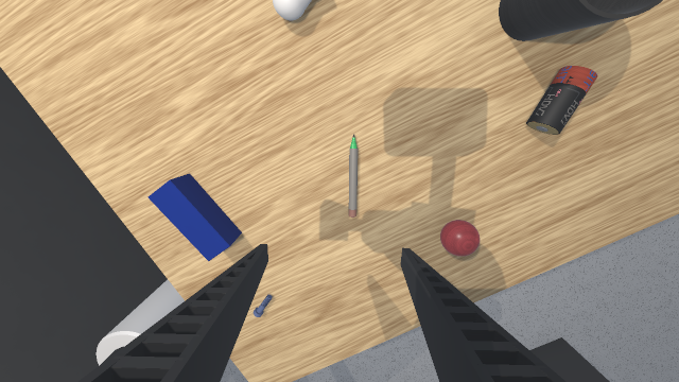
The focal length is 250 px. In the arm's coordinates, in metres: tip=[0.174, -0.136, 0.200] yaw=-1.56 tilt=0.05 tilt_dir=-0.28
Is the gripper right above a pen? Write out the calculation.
Pen: pixel (352, 177)
Where the gripper would land: (334, 188)
Gap right in the image ≈ 0.020 m
Gap up in the image ≈ 0.017 m
Image right, in the arm's axes = (cos(yaw), sin(yaw)) = (cos(-1.56), sin(-1.56)) = (0.011, -1.000)
Image up, in the arm's axes = (-sin(yaw), cos(yaw)) = (1.000, 0.011)
Move = gap right × image right + gap up × image up = 0.020 × (0.011, -1.000) + 0.017 × (1.000, 0.011) = (0.017, -0.020) m
Goal = tip + move = (0.174, -0.136) + (0.017, -0.020) = (0.191, -0.156) m
Distance to move = √(0.017² + (-0.020)²) = 0.026 m
Lined up (within 0.02 m)? 0.026 ≥ 0.02, so no
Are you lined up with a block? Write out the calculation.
Block: pixel (195, 215)
Where the gripper would land: (334, 188)
Gap right in the image ≈ -0.148 m
Gap up in the image ≈ -0.023 m
Image right, in the arm's axes = (cos(yaw), sin(yaw)) = (cos(-1.56), sin(-1.56)) = (0.011, -1.000)
Image up, in the arm's axes = (-sin(yaw), cos(yaw)) = (1.000, 0.011)
Move = gap right × image right + gap up × image up = -0.148 × (0.011, -1.000) + (-0.023) × (1.000, 0.011) = (-0.025, 0.148) m
Goal = tip + move = (0.174, -0.136) + (-0.025, 0.148) = (0.149, 0.012) m
Distance to move = √((-0.025)² + 0.148²) = 0.150 m
Lined up (within 0.02 m)? 0.150 ≥ 0.02, so no
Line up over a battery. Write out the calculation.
Battery: pixel (561, 99)
Where the gripper would land: (334, 188)
Gap right in the image ≈ 0.227 m
Gap up in the image ≈ 0.107 m
Image right, in the arm's axes = (cos(yaw), sin(yaw)) = (cos(-1.56), sin(-1.56)) = (0.011, -1.000)
Image up, in the arm's axes = (-sin(yaw), cos(yaw)) = (1.000, 0.011)
Move = gap right × image right + gap up × image up = 0.227 × (0.011, -1.000) + 0.107 × (1.000, 0.011) = (0.109, -0.226) m
Goal = tip + move = (0.174, -0.136) + (0.109, -0.226) = (0.283, -0.362) m
Distance to move = √(0.109² + (-0.226)²) = 0.251 m
Lined up to begin with (within 0.02 m)? 0.251 ≥ 0.02, so no
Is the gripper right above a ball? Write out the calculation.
Ball: pixel (459, 238)
Where the gripper would land: (334, 188)
Gap right in the image ≈ 0.141 m
Gap up in the image ≈ -0.044 m
Image right, in the arm's axes = (cos(yaw), sin(yaw)) = (cos(-1.56), sin(-1.56)) = (0.011, -1.000)
Image up, in the arm's axes = (-sin(yaw), cos(yaw)) = (1.000, 0.011)
Move = gap right × image right + gap up × image up = 0.141 × (0.011, -1.000) + (-0.044) × (1.000, 0.011) = (-0.042, -0.141) m
Goal = tip + move = (0.174, -0.136) + (-0.042, -0.141) = (0.132, -0.277) m
Distance to move = √((-0.042)² + (-0.141)²) = 0.147 m
Lined up (within 0.02 m)? 0.147 ≥ 0.02, so no
